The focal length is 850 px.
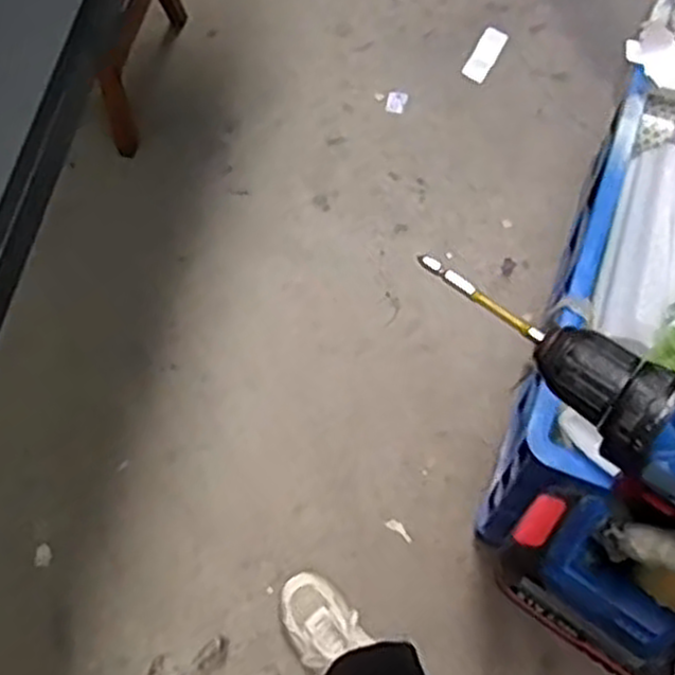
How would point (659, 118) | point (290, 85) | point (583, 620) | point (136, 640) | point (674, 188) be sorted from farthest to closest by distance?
point (290, 85) > point (136, 640) > point (659, 118) > point (674, 188) > point (583, 620)

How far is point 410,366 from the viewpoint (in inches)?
62.09

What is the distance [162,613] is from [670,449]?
1224 millimetres

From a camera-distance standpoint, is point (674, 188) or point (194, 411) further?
point (194, 411)

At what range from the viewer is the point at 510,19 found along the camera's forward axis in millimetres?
1863

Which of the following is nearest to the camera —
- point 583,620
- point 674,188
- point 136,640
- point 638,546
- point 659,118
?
point 638,546

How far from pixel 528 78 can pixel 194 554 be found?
3.888 ft

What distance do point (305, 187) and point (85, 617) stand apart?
34.25 inches

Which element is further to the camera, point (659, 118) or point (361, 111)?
point (361, 111)

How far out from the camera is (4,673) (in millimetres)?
1428

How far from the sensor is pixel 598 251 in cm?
100.1

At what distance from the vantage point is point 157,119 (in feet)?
6.091

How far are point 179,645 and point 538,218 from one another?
1025mm

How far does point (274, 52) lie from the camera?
181.1 centimetres

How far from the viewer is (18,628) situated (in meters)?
1.455

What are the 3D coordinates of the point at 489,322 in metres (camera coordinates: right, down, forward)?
(0.288, -0.029, 1.592)

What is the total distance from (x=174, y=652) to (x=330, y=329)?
23.75 inches

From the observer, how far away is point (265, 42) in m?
1.822

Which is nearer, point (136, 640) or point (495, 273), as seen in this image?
point (136, 640)

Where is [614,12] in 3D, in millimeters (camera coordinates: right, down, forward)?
(575, -676, 1683)

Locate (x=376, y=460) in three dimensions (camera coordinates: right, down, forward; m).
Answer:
(0.072, 0.216, 1.524)

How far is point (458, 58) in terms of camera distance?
72.06 inches
